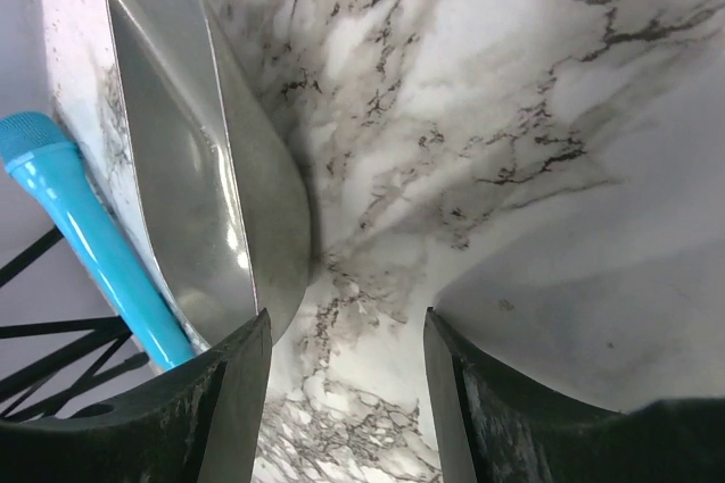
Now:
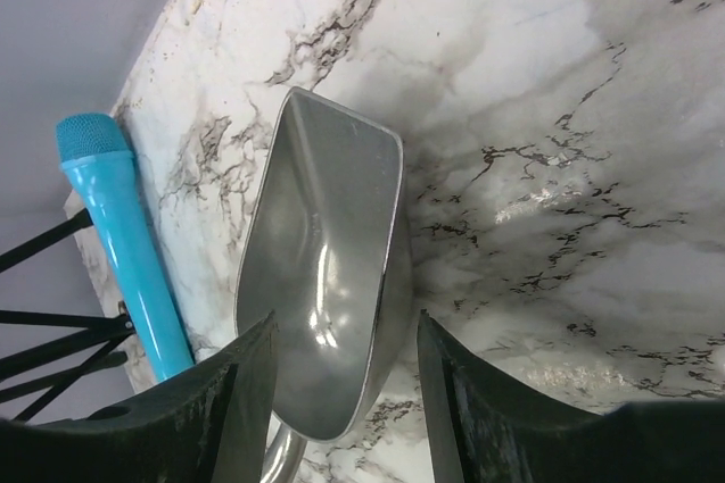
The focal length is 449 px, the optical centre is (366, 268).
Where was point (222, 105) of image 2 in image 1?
[106, 54]
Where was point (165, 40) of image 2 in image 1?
[48, 9]
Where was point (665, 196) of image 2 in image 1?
out of view
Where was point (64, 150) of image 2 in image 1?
[4, 152]
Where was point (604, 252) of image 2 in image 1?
[416, 31]
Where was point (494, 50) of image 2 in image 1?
out of view
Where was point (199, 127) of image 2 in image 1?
[102, 89]
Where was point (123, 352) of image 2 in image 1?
[144, 353]
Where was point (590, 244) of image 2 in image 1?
[402, 30]
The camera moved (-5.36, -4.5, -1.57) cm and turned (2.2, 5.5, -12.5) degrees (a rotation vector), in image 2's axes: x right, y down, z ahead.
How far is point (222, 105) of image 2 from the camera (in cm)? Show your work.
In image 1: (106, 54)
Lens distortion: small
With the camera's turn undone = (106, 54) rotated by (-2.2, -5.5, 12.5) degrees = (106, 6)
Disparity in x = 106 - 222 = -116 px
Pixels from centre = 106 - 366 = -260 px
Depth = (focal length * move right - pixels from centre * move ahead) / disparity = (449 * (-5.36) - (-260) * (-1.57)) / (-116) = (-2406.64 - 408.2) / (-116) = -2814.84 / (-116) = 24.3 cm
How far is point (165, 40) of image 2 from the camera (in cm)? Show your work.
In image 1: (48, 9)
Lens distortion: small
With the camera's turn undone = (48, 9) rotated by (-2.2, -5.5, 12.5) degrees = (55, -55)
Disparity in x = 55 - 165 = -110 px
Pixels from centre = 55 - 366 = -311 px
Depth = (focal length * move right - pixels from centre * move ahead) / disparity = (449 * (-5.36) - (-311) * (-1.57)) / (-110) = (-2406.64 - 488.27) / (-110) = -2894.91 / (-110) = 26.3 cm
